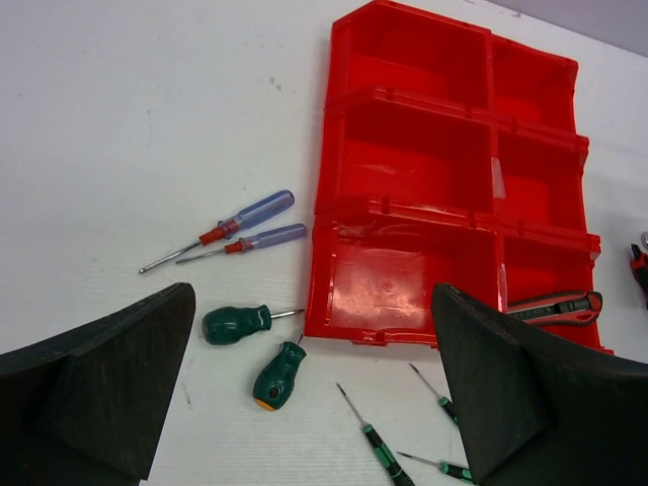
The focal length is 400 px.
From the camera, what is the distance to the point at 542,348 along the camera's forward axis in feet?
0.269

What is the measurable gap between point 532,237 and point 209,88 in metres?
0.370

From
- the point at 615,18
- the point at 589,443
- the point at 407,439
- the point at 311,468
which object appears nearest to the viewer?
the point at 589,443

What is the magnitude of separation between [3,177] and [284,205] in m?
0.248

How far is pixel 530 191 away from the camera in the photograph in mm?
509

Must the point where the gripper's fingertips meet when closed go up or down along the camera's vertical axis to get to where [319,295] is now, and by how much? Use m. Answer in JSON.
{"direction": "down", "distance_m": 0.026}

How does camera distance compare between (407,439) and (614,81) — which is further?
(614,81)

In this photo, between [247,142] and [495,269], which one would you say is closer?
[495,269]

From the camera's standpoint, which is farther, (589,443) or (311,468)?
(311,468)

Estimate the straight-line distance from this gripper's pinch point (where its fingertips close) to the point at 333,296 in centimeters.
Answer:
25.1

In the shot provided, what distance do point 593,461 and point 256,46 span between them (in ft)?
1.591

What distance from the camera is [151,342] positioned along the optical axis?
114 mm

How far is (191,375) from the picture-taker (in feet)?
1.137

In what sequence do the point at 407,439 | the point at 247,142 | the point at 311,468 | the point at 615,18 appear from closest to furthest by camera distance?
1. the point at 311,468
2. the point at 407,439
3. the point at 247,142
4. the point at 615,18

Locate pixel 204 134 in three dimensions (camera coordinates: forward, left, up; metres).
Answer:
(0.406, 0.127, 0.118)

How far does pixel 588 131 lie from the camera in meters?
0.579

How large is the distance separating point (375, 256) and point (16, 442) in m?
0.371

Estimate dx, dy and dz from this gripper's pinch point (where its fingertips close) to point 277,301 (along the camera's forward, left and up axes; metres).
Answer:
(0.235, 0.042, -0.035)

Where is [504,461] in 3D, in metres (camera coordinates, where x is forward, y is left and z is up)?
(0.090, -0.041, -0.049)

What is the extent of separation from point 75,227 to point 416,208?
307mm

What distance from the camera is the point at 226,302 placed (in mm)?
370

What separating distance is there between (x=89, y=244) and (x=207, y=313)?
123mm

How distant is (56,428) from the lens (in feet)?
0.244

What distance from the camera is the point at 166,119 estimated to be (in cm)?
39.8

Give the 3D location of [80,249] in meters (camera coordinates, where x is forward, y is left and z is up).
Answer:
(0.346, 0.218, -0.001)

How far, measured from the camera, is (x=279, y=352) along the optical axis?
35.6 centimetres

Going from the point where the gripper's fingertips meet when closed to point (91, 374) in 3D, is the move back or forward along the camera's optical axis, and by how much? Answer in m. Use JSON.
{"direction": "back", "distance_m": 0.064}
